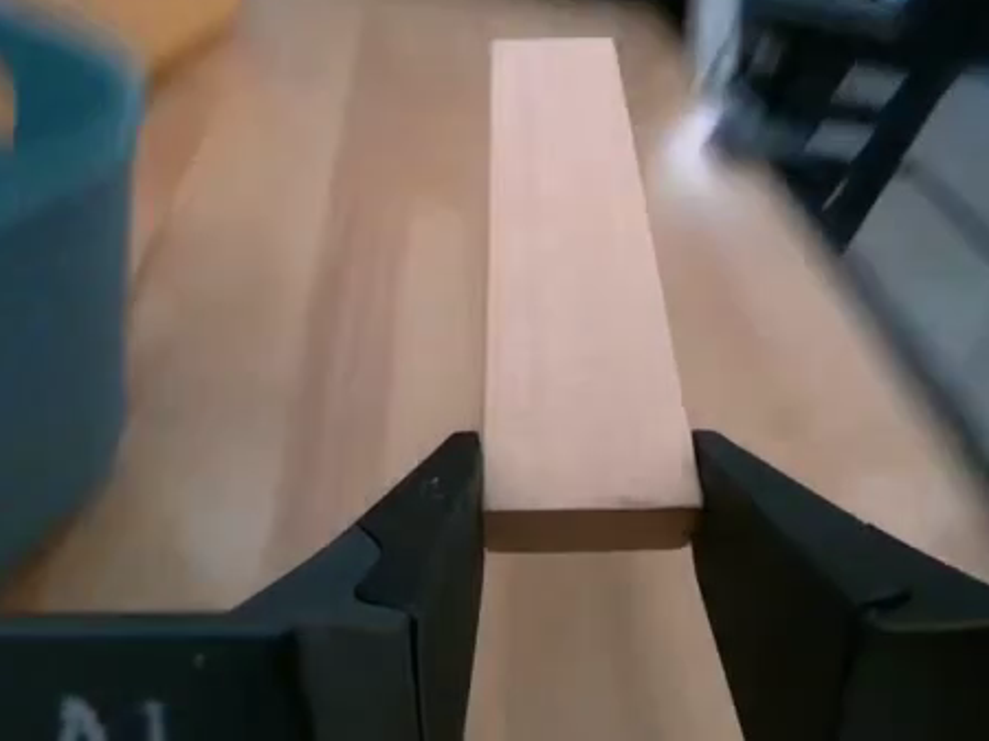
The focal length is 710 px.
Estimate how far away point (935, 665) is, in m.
0.050
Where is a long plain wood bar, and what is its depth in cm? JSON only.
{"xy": [572, 280], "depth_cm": 12.8}
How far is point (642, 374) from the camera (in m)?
0.113
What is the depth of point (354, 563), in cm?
6.7
